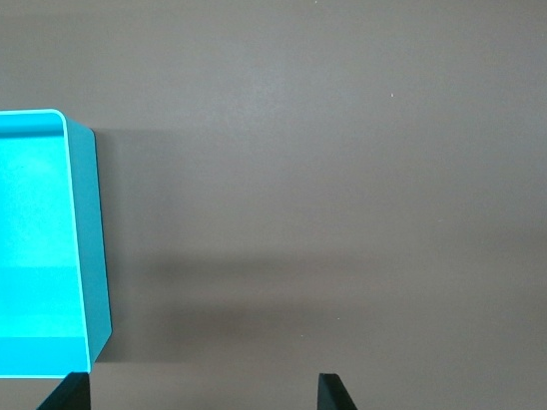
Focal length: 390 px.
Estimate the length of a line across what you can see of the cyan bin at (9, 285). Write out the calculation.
Physical span: about 32.2 cm
Edges: (7, 111), (9, 376)
Span in pixels = sqrt((9 - 7)^2 + (376 - 111)^2) = 265 px
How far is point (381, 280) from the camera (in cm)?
54.0
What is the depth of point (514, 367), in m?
0.552
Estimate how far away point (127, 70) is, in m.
0.507
